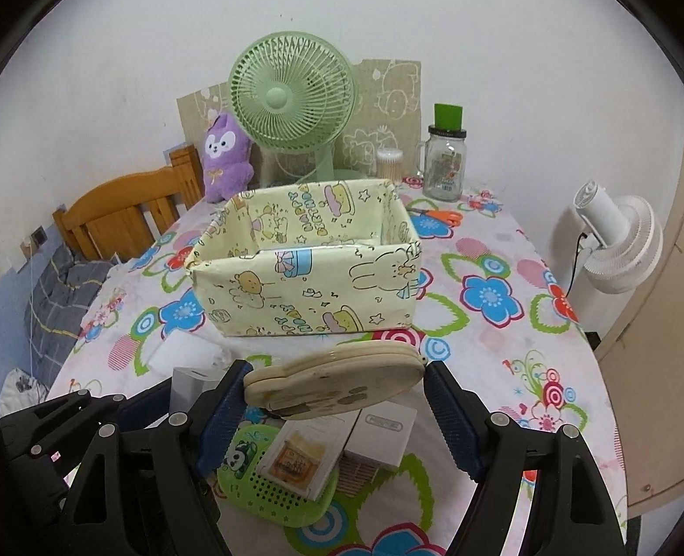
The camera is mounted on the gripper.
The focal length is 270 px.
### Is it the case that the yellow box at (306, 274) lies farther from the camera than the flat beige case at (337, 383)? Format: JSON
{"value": true}

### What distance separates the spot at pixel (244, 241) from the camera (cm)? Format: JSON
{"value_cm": 32.6}

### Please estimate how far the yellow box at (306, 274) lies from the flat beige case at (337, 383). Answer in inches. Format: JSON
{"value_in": 4.8}

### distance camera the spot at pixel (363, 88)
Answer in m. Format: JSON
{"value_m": 0.484}

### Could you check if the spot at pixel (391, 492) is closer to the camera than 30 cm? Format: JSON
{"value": true}

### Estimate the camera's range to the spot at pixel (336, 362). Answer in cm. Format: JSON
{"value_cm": 9.2}

